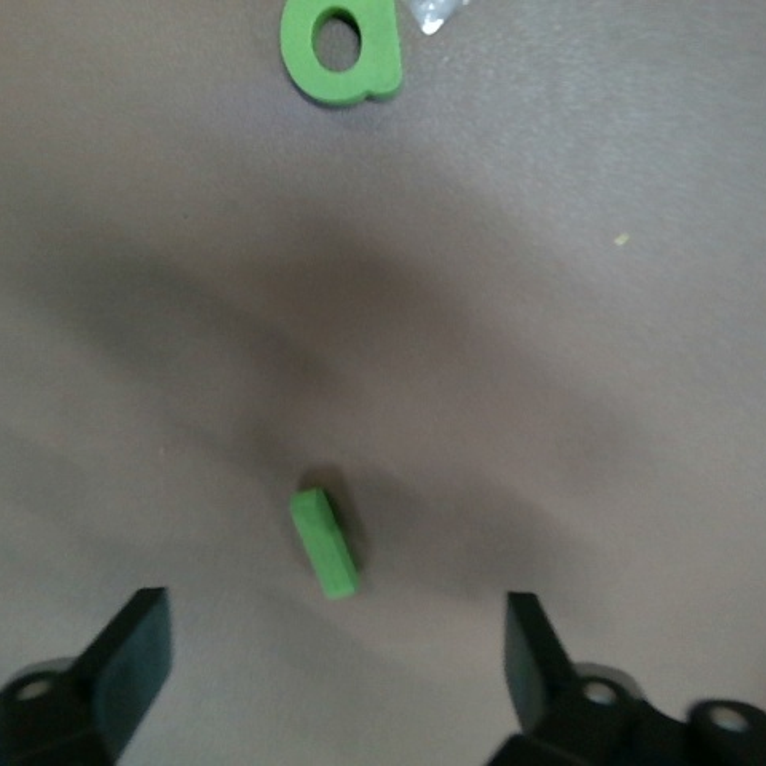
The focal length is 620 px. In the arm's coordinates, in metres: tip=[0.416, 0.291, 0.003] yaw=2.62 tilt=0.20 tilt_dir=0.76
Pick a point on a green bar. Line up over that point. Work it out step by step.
Green bar: at (324, 543)
Spot straight below the gripper: (346, 592)
Offset right in the picture ≈ -0.005 m
Offset up in the picture ≈ 0.015 m
Picture right, in the arm's axes = (cos(yaw), sin(yaw)) = (cos(2.62), sin(2.62)) = (-0.867, 0.498)
Picture up, in the arm's axes = (-sin(yaw), cos(yaw)) = (-0.498, -0.867)
Move = offset right * picture right + offset up * picture up = -0.005 * (-0.867, 0.498) + 0.015 * (-0.498, -0.867) = (-0.003, -0.015) m
Target = tip + move = (0.416, 0.291) + (-0.003, -0.015) = (0.413, 0.276) m
Distance to move = sqrt((-0.003)^2 + (-0.015)^2) = 0.015 m
Lined up to begin with (within 0.02 m)? 0.015 < 0.02, so yes
